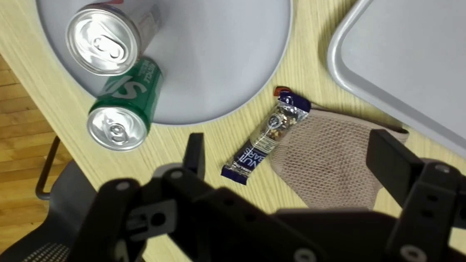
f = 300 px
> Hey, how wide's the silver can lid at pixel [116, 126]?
5.3 centimeters
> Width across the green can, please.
5.4 centimeters
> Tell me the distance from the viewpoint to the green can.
26.8 centimeters
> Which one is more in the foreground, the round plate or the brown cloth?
the round plate
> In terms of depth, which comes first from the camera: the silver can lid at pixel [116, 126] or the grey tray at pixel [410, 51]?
the silver can lid
